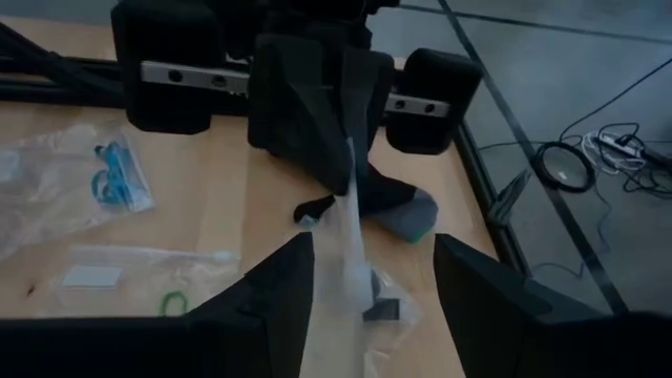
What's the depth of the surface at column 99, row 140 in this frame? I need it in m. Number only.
0.40
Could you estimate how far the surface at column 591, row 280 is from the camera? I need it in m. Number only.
1.28
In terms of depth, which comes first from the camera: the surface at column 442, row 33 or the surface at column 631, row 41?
surface at column 442, row 33
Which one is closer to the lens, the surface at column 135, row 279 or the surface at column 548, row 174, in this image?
surface at column 135, row 279
